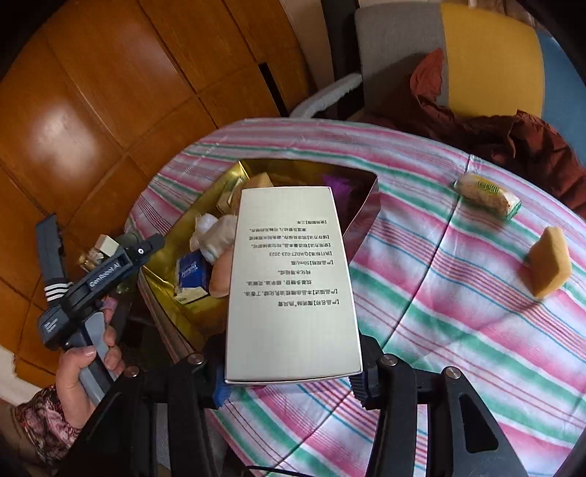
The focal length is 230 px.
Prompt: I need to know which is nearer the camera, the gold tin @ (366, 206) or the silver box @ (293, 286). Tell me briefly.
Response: It looks like the silver box is nearer.

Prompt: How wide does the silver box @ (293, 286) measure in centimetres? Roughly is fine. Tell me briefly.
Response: roughly 5 cm

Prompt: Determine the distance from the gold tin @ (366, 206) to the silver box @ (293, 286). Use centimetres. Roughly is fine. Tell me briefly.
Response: About 17 cm.

